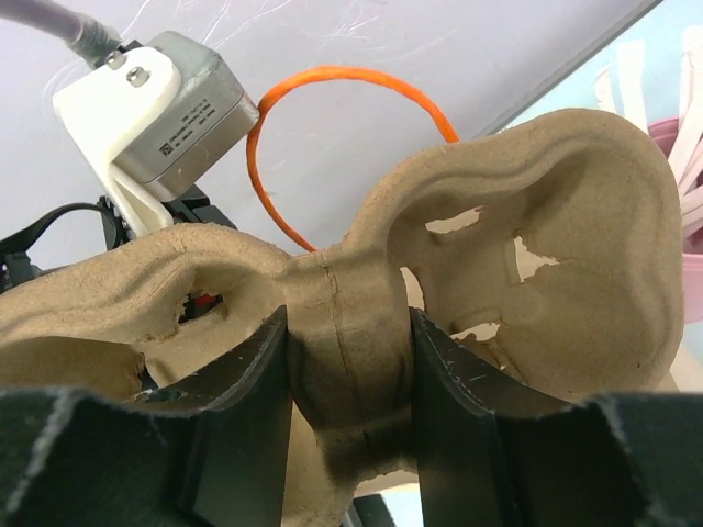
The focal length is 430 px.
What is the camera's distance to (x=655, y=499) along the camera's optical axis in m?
0.03

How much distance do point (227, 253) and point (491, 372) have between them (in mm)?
71

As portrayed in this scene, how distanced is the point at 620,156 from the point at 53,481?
131 mm

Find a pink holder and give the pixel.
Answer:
(693, 288)

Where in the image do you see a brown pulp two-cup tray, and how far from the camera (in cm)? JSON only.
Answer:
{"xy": [527, 264], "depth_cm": 14.8}

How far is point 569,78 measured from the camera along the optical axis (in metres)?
0.51

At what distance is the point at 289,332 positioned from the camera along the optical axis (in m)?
0.11

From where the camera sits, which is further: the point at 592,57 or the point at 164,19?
the point at 592,57

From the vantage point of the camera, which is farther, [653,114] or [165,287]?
[653,114]

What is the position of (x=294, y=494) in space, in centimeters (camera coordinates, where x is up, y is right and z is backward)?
(-6.9, -1.8, -12.3)

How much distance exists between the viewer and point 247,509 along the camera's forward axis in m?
0.07

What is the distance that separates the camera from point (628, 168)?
4.50 inches

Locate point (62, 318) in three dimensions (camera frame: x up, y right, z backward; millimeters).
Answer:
(-18, -84, -121)

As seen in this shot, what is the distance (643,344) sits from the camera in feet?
0.41

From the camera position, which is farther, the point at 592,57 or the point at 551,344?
the point at 592,57

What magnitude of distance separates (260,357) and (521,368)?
9.5 centimetres

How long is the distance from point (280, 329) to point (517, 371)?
86 millimetres

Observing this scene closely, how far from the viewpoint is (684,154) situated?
0.29 m

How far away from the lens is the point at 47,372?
132 millimetres
